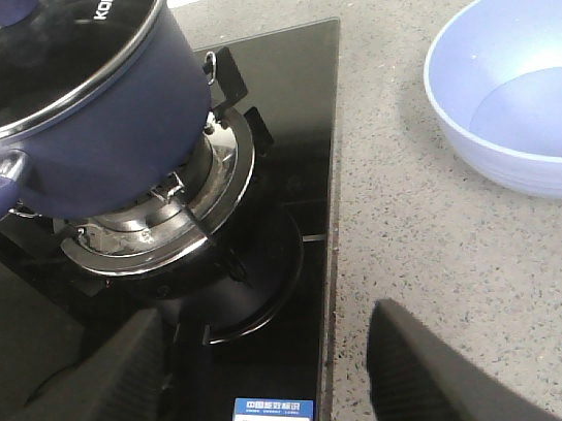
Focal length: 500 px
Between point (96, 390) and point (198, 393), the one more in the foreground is point (96, 390).
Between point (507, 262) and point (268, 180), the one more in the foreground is point (507, 262).
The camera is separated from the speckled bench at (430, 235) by 31.6 cm.
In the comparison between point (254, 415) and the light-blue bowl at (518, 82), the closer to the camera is point (254, 415).
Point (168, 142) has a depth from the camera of 30.9 cm.
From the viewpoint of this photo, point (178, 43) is 30.6 cm away.
